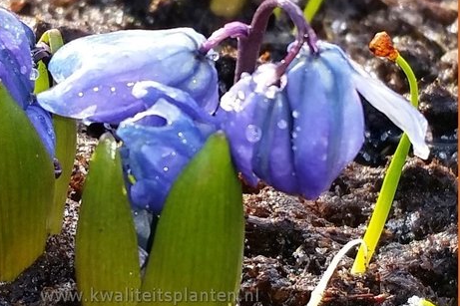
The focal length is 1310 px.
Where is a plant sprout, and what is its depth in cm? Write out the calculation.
Position in the image: (395, 163)
Edges: (363, 271), (387, 34)
Size in pixels = √((387 − 363)² + (271 − 34)²) = 238 px
Actual size ≈ 2.7 cm
Depth = focal length × actual size / size in pixels = 1310 × 2.7 / 238 = 14.9 cm
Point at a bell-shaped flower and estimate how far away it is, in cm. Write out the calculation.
Position in the image: (307, 120)
Edges: (228, 136), (407, 102)
Size in pixels = √((407 − 228)² + (136 − 102)²) = 182 px
Actual size ≈ 1.7 cm
Depth = focal length × actual size / size in pixels = 1310 × 1.7 / 182 = 12.2 cm
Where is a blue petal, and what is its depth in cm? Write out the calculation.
Position in the image: (124, 70)
Edges: (38, 96), (210, 60)
Size in pixels = √((210 − 38)² + (96 − 60)²) = 176 px
Actual size ≈ 1.7 cm
Depth = focal length × actual size / size in pixels = 1310 × 1.7 / 176 = 12.7 cm
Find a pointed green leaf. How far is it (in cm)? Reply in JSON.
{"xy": [192, 275], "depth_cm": 12.6}
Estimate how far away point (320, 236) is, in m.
0.158
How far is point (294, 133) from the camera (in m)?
0.123
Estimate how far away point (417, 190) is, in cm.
17.1
